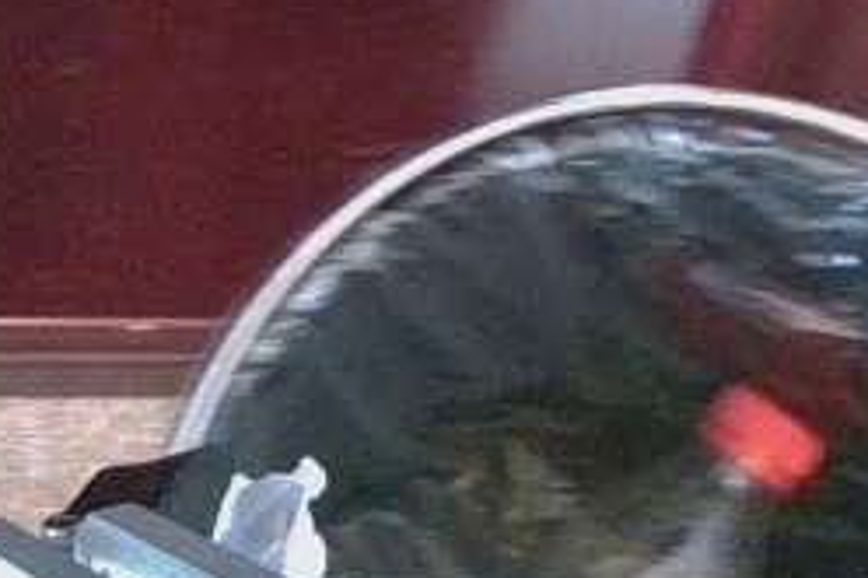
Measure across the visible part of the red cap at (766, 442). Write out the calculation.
Actual size: about 3.7 cm
Endpoints: (714, 398), (807, 478)
Apparent size = sqrt((807 - 714)^2 + (478 - 398)^2) = 123 px
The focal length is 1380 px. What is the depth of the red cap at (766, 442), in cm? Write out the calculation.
Depth = focal length * actual size / apparent size = 1380 * 3.7 / 123 = 41.5 cm
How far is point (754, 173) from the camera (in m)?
0.312
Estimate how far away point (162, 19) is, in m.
0.516
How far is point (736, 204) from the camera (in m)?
0.326
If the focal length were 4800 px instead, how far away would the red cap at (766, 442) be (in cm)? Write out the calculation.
Depth = focal length * actual size / apparent size = 4800 * 3.7 / 123 = 144.4 cm
